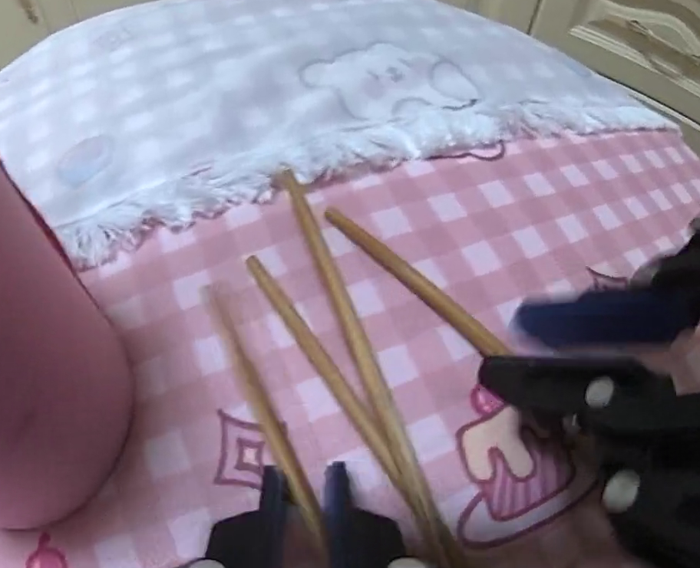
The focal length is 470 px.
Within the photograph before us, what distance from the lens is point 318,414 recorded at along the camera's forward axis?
5.16 inches

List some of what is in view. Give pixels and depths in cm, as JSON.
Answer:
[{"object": "pink checked tablecloth", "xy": [565, 210], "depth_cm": 18.5}]

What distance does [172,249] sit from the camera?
0.16 m

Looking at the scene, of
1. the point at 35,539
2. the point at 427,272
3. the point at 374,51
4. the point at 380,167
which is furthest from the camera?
the point at 374,51

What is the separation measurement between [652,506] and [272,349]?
11.0cm

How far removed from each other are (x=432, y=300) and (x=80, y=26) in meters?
0.28

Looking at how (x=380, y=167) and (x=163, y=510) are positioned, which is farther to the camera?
(x=380, y=167)

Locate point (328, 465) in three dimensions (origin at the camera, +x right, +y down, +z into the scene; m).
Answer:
(-0.006, 0.050, 0.123)

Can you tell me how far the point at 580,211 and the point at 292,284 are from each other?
127mm

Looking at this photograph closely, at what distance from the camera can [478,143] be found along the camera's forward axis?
0.20 metres

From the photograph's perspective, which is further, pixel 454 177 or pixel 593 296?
pixel 454 177

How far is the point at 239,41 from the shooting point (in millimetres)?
228

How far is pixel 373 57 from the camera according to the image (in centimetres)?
22.5

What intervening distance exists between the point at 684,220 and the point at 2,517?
0.981ft

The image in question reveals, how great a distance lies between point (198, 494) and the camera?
11.6 cm

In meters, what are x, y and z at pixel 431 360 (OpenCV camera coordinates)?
(0.025, 0.023, 0.143)

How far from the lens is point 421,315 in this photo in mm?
151

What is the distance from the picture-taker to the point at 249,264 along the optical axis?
154 mm
